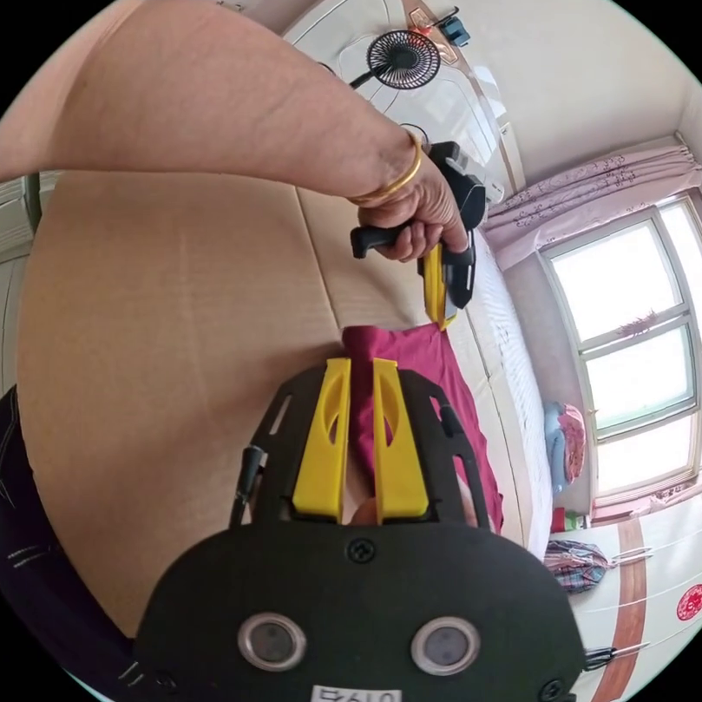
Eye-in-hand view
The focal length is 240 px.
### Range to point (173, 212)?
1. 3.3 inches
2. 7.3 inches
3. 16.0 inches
2.

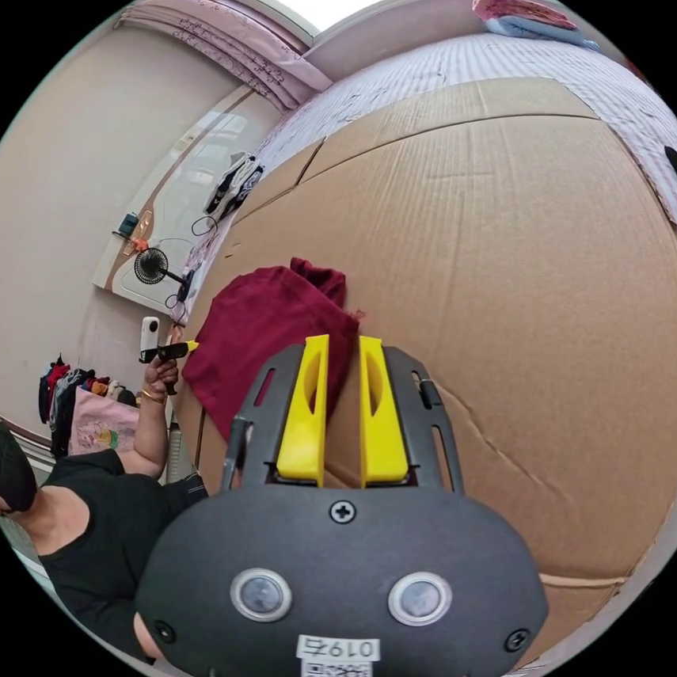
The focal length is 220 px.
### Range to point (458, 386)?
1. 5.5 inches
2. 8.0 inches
2.

